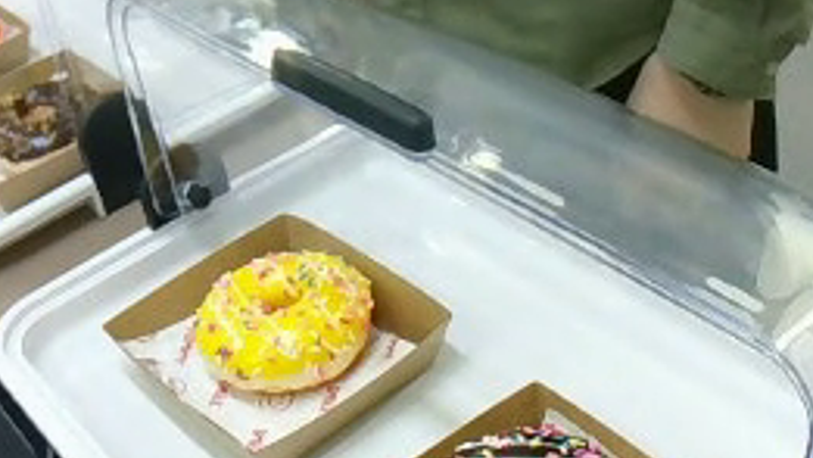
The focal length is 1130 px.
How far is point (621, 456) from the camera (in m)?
0.47
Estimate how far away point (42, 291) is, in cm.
64.1
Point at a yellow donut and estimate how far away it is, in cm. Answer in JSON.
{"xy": [281, 325], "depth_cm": 56.6}
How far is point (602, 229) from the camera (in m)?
0.36
